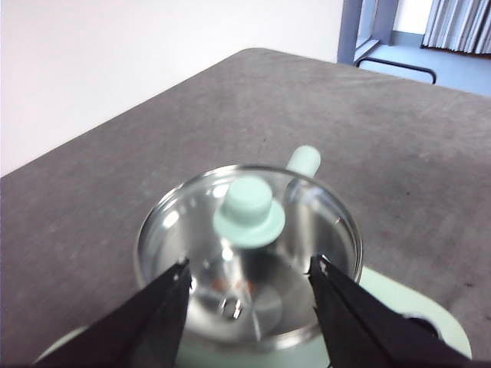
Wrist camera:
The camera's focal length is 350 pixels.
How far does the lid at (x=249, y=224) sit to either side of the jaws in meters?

Left: 0.001 m

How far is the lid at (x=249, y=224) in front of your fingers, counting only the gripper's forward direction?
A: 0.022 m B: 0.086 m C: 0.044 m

B

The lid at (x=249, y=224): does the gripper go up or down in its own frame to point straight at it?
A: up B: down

B

